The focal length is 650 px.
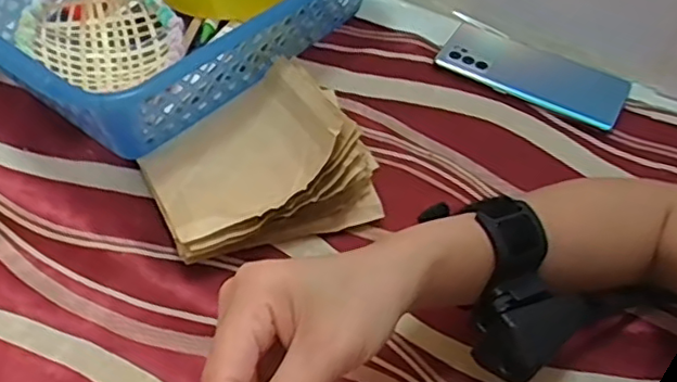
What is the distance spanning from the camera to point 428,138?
0.514 metres

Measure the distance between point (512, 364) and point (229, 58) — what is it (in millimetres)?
284

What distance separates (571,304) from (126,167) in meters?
0.317

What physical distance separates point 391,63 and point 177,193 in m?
0.243

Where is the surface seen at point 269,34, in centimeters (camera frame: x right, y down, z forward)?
(-5.2, -11.7, 48.9)

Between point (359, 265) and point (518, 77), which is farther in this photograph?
point (518, 77)

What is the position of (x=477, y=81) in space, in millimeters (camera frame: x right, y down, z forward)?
(119, -93, 559)

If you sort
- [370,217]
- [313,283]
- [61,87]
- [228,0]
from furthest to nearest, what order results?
[228,0] > [370,217] > [61,87] > [313,283]

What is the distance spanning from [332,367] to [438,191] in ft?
0.806

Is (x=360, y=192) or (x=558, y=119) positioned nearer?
(x=360, y=192)

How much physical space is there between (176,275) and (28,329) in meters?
0.093

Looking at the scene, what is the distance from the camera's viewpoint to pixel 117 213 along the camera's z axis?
1.487ft

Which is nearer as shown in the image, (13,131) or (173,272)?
(173,272)

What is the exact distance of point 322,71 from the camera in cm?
56.1

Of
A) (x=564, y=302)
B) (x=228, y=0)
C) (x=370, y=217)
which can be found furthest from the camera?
(x=228, y=0)

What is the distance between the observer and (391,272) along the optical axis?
294 mm

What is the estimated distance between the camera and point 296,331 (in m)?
0.258

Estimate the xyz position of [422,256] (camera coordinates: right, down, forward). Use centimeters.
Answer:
(4.0, 3.1, 30.7)

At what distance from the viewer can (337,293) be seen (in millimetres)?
271

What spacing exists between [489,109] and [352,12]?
15.6cm

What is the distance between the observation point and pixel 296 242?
17.44 inches

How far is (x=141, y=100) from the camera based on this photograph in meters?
0.420

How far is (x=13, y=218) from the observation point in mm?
450
